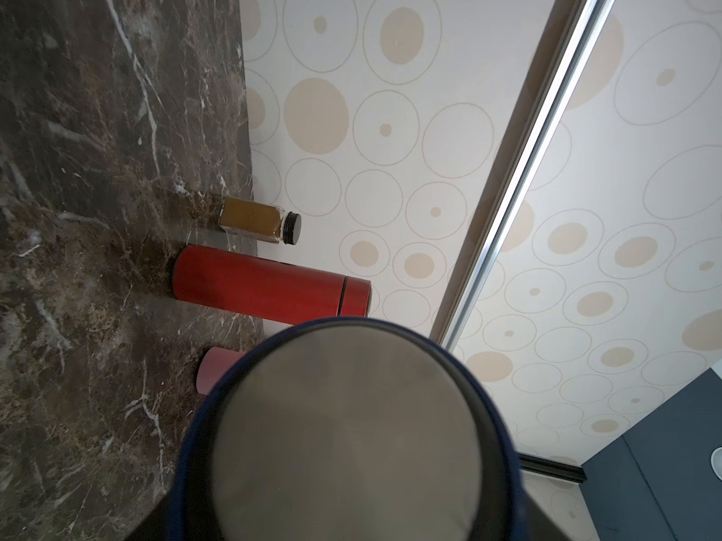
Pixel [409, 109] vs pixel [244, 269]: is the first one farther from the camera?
Yep
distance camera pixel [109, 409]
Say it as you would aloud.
Eleven inches
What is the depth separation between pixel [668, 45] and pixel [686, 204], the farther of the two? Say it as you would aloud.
Four inches
